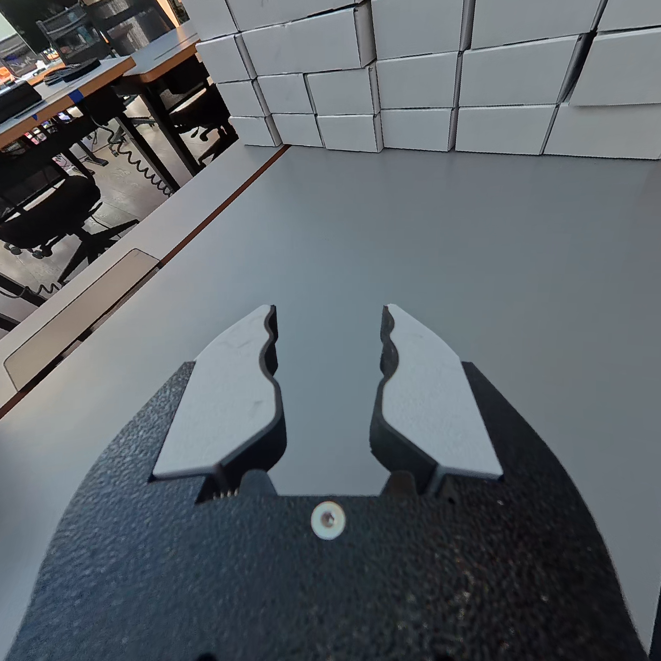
- the point at column 11, row 111-the point at column 392, row 80 closer to camera: point at column 392, row 80
- the point at column 156, row 301-the point at column 559, row 232 closer to camera: point at column 559, row 232
- the point at column 458, row 397-the point at column 216, row 51 closer to camera: point at column 458, row 397
- measured depth of the point at column 606, row 467 (cm): 17.9
